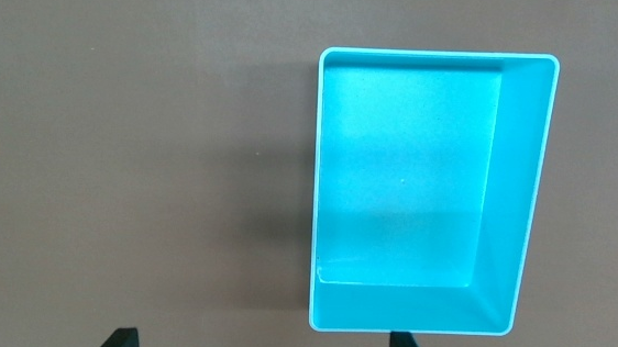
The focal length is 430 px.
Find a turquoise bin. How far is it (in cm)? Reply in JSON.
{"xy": [431, 141], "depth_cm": 54.2}
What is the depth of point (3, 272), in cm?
59.3
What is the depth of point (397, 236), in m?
0.576
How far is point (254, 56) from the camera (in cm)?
51.6
